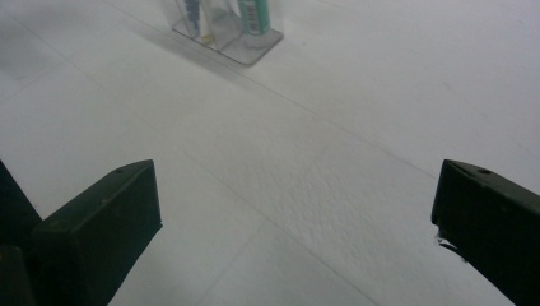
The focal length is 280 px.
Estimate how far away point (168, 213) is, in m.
0.202
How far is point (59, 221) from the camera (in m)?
0.057
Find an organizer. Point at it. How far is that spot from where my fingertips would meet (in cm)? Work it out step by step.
Where the fingertips would meet: pixel (291, 168), depth ~ 11.2 cm
Organizer: pixel (233, 26), depth ~ 23.8 cm
Forward = object depth - fingertip depth = 23.8 - 11.2 = 12.6 cm
Right of the fingertips ~ -4.0 cm
Down from the fingertips ~ -11.5 cm
Straight-line distance = sqrt(forward**2 + right**2 + down**2) = sqrt(12.6**2 + (-4.0)**2 + (-11.5)**2) = 17.5 cm
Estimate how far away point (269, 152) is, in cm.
21.8
